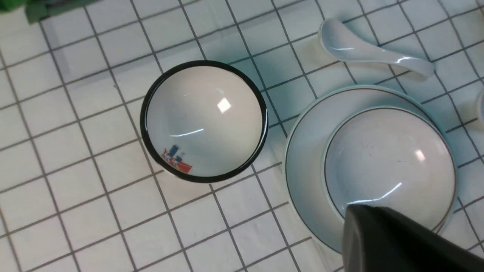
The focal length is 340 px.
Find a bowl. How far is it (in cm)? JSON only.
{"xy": [204, 121], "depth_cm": 33.1}
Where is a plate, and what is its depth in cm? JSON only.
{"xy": [345, 102], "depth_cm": 35.4}
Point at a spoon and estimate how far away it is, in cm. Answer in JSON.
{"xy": [343, 45], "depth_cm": 37.8}
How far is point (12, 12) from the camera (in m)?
0.35
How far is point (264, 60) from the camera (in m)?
0.37
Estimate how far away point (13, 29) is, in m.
0.35
